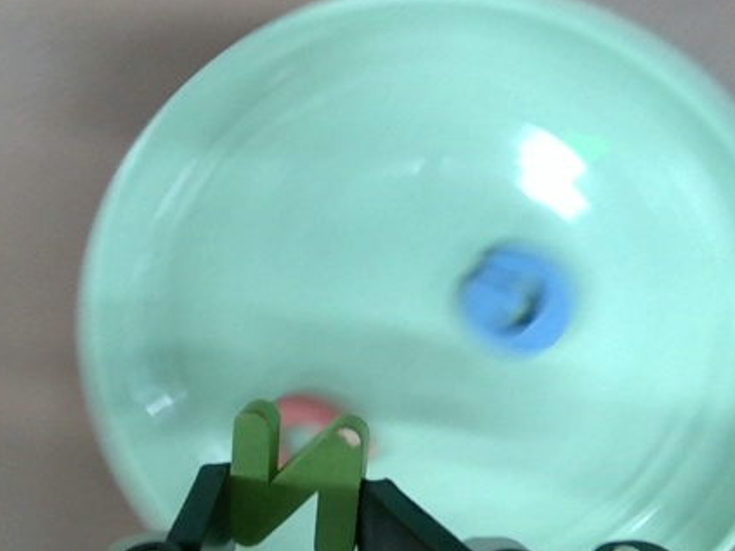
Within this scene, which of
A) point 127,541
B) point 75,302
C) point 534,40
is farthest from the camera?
point 127,541

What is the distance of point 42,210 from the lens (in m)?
0.213

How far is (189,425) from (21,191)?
93 mm

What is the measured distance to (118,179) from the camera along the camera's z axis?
182 millimetres

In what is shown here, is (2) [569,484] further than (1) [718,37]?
Yes

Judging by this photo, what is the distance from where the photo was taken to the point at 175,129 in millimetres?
180

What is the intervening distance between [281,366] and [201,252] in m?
0.044

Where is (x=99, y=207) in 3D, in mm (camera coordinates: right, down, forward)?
(-85, -22, 210)

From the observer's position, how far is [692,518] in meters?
0.196

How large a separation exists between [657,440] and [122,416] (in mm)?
161

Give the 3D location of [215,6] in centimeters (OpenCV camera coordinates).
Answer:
(-4.4, -7.9, 19.1)

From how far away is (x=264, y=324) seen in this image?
0.211 m

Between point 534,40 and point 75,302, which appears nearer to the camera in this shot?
point 534,40

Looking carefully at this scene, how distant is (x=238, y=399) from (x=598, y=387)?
0.111m

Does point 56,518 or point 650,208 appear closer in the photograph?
point 650,208

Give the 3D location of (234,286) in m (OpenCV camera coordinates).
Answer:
(-0.041, 0.003, 0.208)

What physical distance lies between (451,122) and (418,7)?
1.31 inches

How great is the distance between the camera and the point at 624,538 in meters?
0.208

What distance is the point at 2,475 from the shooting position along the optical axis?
239 millimetres

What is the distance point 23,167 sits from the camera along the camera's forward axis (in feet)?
0.688

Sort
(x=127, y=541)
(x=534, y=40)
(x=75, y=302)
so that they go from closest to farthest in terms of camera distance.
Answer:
(x=534, y=40) < (x=75, y=302) < (x=127, y=541)

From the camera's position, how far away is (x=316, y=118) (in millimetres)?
191

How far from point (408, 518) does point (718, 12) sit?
152 millimetres
